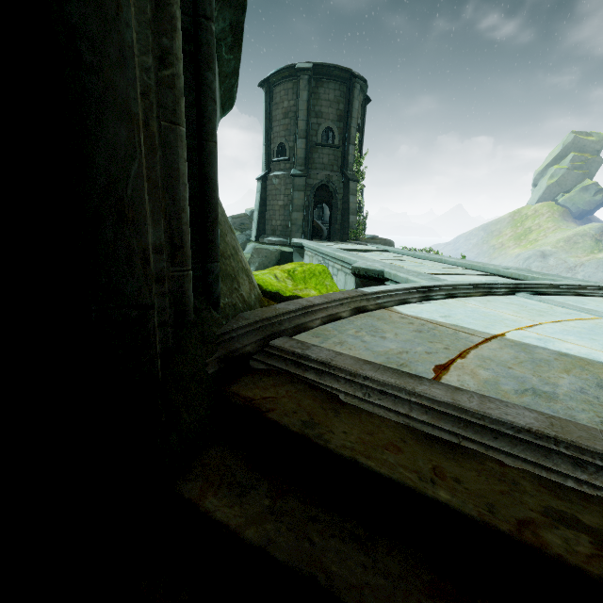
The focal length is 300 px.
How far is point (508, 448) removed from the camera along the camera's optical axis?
1.59 meters

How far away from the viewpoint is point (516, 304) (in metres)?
4.52

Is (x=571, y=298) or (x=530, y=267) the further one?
(x=530, y=267)

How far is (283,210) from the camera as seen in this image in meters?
19.4

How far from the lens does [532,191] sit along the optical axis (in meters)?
62.9

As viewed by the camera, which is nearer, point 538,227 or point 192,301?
point 192,301

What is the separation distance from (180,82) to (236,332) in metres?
1.69

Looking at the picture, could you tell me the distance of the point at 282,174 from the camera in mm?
19000

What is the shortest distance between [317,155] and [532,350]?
59.9 feet

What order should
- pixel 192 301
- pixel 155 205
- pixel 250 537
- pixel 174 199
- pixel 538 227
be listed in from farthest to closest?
pixel 538 227 > pixel 192 301 > pixel 174 199 > pixel 155 205 > pixel 250 537

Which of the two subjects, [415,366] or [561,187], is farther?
[561,187]

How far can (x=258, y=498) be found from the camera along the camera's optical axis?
4.79ft

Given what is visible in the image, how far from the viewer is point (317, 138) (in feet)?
59.5

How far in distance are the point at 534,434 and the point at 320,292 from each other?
5.50m

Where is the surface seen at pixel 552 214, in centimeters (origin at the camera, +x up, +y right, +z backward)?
(1583, 4560, -5475)

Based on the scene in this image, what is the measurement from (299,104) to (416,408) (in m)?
19.7

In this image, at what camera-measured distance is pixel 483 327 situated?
3.36m

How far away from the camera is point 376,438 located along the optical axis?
168 centimetres

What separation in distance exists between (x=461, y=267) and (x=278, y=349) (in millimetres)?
8632

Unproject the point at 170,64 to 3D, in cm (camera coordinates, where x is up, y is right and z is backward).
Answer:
(132, -73, -168)

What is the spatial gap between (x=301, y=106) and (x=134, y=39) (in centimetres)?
1908

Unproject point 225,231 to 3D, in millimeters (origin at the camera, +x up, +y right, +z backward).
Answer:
(757, -818, -3250)

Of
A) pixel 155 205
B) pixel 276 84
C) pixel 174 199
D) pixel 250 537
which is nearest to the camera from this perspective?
pixel 250 537
